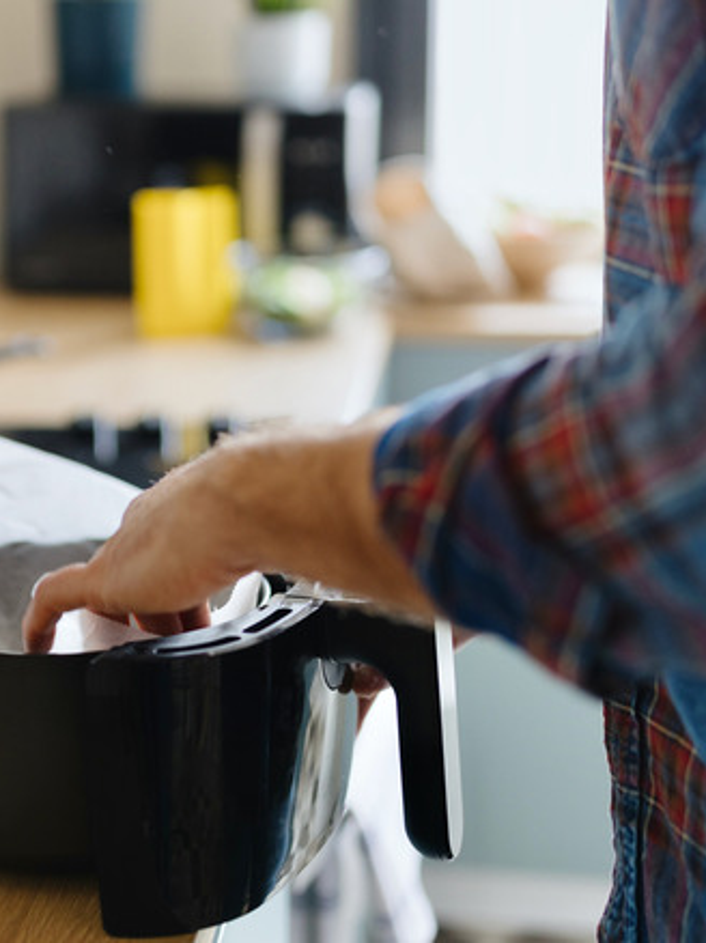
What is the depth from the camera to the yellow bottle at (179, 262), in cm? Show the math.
Opposite edges: (183, 188), (183, 338)
Actual size across the line of sight ≈ 20.7 cm
Apparent size = 338 - 188 = 150 px
Focal length ≈ 1530 px
Distance = focal length * actual size / apparent size = 1530 * 20.7 / 150 = 211.1 cm
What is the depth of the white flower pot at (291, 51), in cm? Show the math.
Opposite edges: (300, 8), (300, 108)
Actual size across the line of sight ≈ 15.2 cm
Apparent size = 108 - 8 = 100 px
Distance = focal length * actual size / apparent size = 1530 * 15.2 / 100 = 232.6 cm
